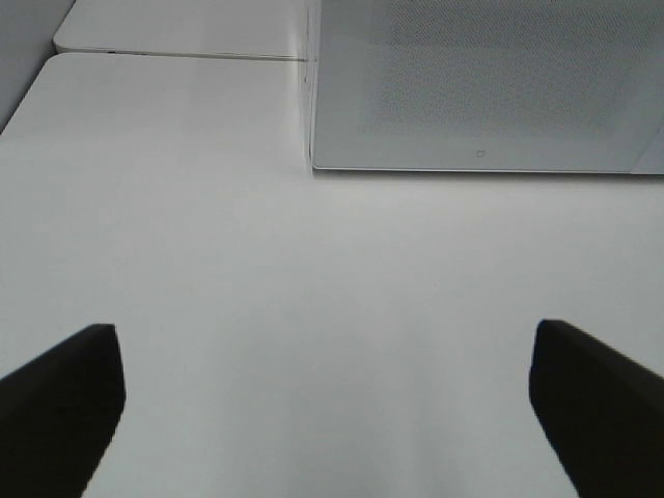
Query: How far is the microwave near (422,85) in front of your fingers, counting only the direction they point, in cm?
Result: 36.8 cm
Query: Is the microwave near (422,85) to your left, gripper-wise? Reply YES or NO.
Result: NO
